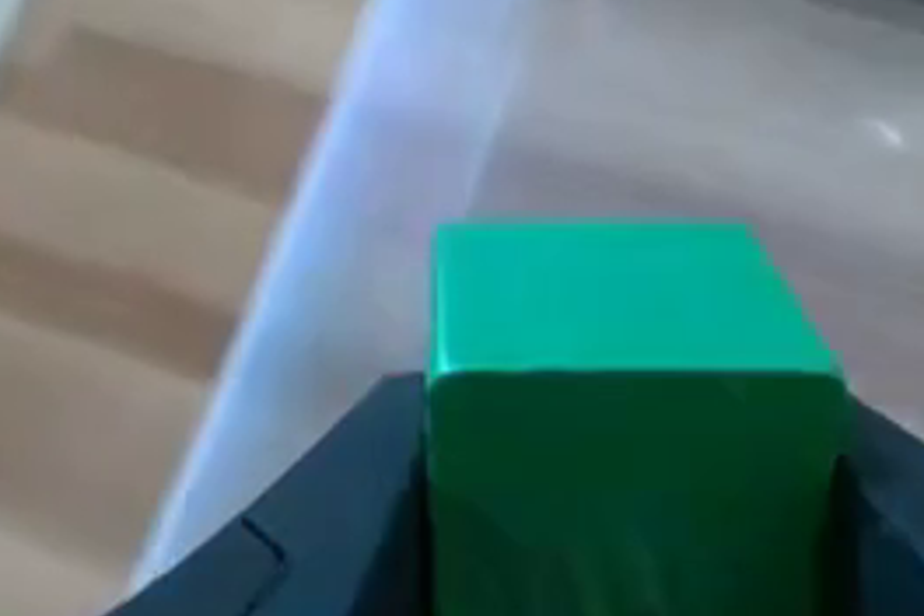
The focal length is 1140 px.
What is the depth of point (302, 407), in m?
0.255
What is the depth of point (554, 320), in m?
0.090
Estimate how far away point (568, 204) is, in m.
0.262
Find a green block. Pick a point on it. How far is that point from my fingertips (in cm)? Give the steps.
Where the fingertips would meet: at (599, 422), depth ≈ 10.9 cm
Green block: at (631, 369), depth ≈ 8.2 cm
Ahead = object depth − fingertip depth = 8.2 − 10.9 = -2.7 cm
Right of the fingertips ≈ 0.0 cm
Down from the fingertips ≈ -0.8 cm
Distance = √(ahead² + right² + down²) = √((-2.7)² + 0.0² + (-0.8)²) = 2.8 cm
